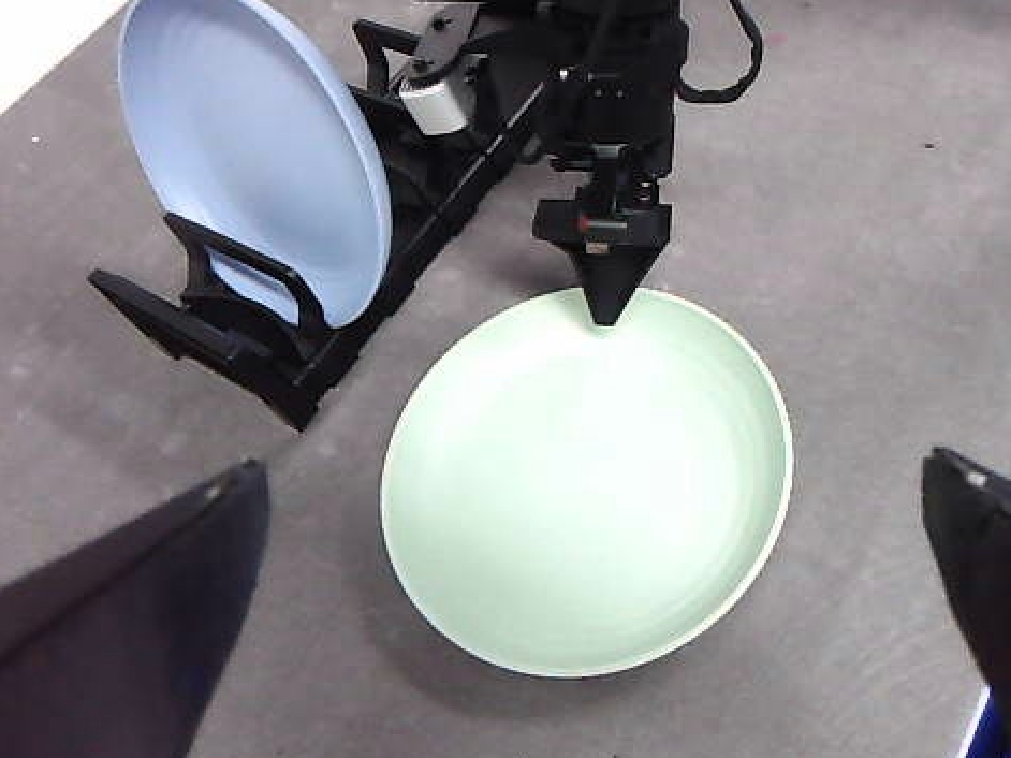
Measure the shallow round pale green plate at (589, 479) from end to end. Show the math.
Physical size ≈ 19.7 cm
Endpoints: (383, 483), (790, 483)
Apparent size = 790 - 383 = 407 px
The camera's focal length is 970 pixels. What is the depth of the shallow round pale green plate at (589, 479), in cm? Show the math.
Distance = focal length * physical size / apparent size = 970 * 19.7 / 407 = 47.0 cm
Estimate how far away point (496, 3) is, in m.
0.429
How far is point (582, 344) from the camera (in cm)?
51.7
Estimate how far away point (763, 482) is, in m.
0.451
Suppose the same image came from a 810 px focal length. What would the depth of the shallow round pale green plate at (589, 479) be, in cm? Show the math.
Distance = focal length * physical size / apparent size = 810 * 19.7 / 407 = 39.2 cm
